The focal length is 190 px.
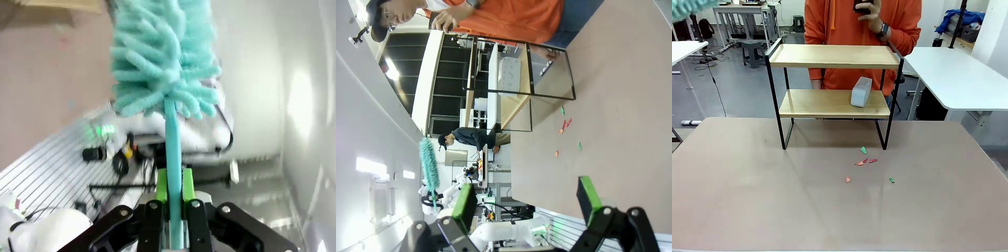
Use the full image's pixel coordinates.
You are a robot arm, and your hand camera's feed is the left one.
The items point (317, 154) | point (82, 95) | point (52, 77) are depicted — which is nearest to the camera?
point (52, 77)

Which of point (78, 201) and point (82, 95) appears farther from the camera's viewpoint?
point (78, 201)

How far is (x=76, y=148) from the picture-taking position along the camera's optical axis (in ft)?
2.808

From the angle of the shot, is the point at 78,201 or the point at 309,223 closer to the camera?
the point at 78,201

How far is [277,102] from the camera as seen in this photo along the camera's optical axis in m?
3.512

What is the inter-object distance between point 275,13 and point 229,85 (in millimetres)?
1748

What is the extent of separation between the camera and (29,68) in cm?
46.6

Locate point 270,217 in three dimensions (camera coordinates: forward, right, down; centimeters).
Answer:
(278.5, 172.5, 145.7)

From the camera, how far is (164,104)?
129mm

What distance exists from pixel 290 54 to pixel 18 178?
3422mm

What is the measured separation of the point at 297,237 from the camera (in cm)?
220.3

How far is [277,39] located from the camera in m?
2.816

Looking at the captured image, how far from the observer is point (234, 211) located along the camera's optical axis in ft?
0.314

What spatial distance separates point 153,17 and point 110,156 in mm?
1073

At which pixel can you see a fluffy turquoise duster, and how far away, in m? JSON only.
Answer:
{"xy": [162, 57], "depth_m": 0.115}

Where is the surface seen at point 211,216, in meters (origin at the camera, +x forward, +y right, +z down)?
(0.099, 0.022, 0.047)

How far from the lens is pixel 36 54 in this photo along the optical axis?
48.8 cm

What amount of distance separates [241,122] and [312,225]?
2564 mm
